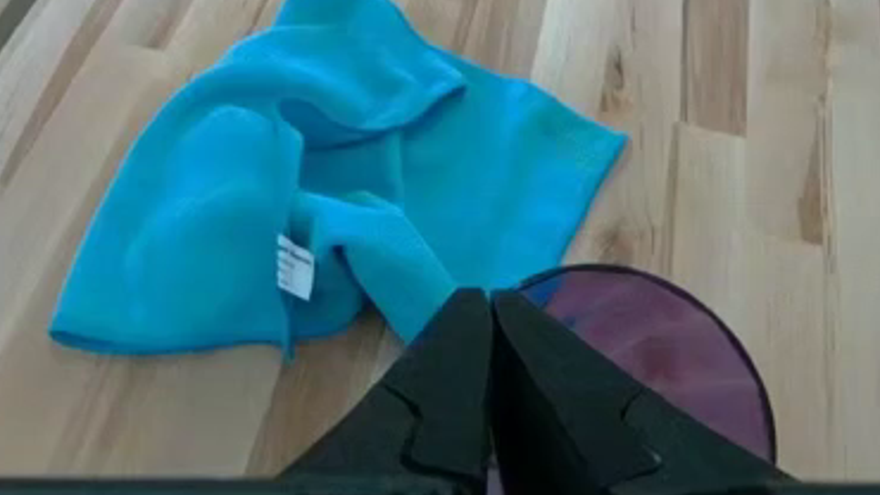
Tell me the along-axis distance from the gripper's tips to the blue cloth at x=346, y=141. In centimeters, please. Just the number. 30.4
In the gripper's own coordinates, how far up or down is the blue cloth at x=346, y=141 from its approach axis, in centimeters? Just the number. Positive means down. 6.0
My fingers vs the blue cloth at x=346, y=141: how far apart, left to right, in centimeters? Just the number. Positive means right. -5.6
